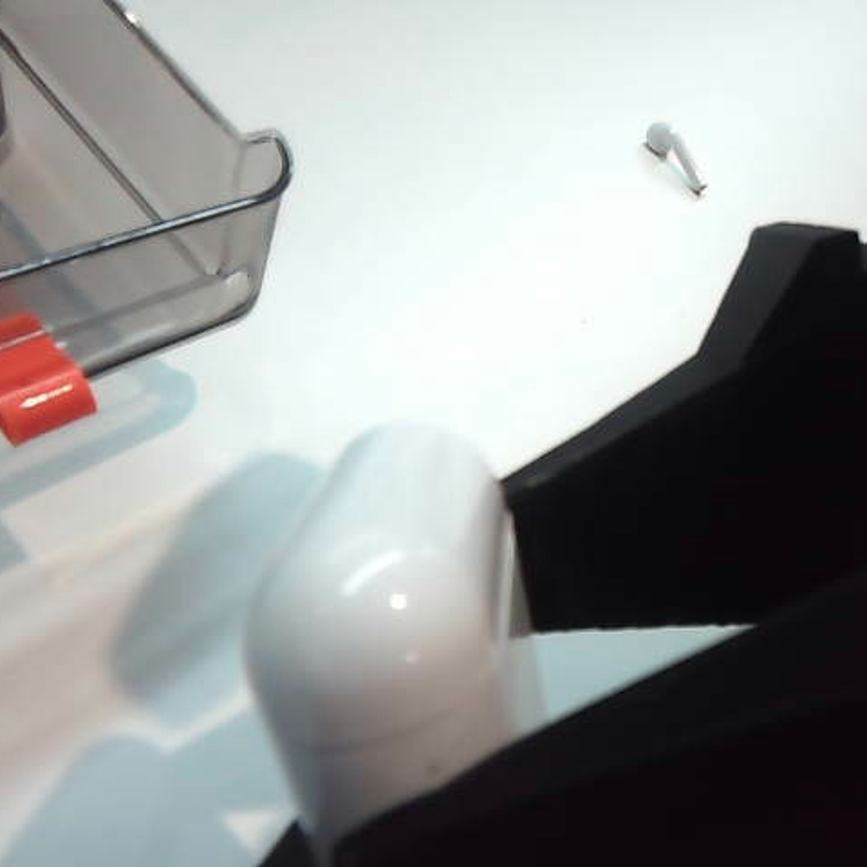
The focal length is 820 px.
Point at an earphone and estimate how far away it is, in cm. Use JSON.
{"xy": [676, 158], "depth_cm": 42.4}
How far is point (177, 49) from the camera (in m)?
0.32
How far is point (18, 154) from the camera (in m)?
0.27
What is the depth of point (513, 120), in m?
0.39
